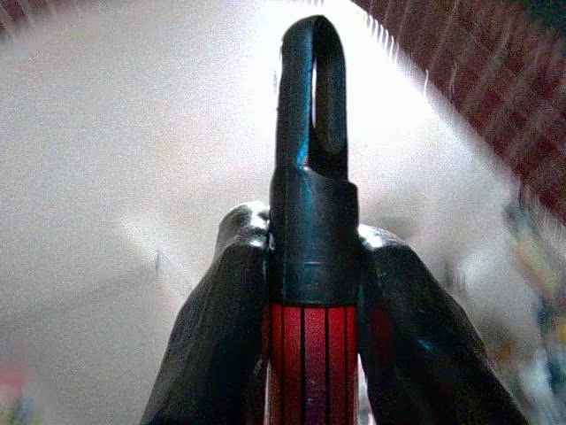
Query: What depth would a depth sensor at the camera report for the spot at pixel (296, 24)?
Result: 7.8 cm
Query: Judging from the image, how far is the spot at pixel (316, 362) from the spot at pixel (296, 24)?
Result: 7.3 cm
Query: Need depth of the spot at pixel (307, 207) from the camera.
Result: 7.7 cm
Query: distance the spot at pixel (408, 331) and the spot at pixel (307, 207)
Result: 3.1 cm
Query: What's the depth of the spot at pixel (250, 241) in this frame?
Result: 7.4 cm
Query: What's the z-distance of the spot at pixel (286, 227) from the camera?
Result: 7.9 cm
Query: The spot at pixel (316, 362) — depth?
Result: 7.6 cm
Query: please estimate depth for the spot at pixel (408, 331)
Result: 6.1 cm
